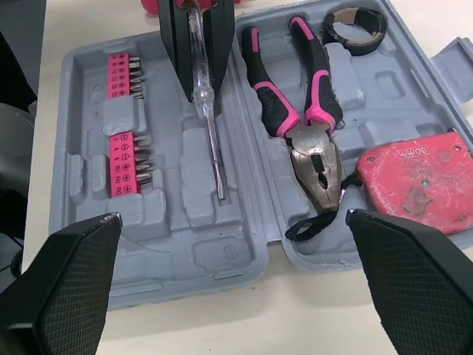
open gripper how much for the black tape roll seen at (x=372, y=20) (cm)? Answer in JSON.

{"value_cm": 4.3}

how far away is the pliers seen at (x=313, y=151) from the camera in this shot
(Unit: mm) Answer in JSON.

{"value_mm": 197}

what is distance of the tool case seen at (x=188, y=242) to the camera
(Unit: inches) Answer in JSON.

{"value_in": 7.5}

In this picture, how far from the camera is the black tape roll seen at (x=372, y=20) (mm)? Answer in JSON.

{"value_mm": 243}

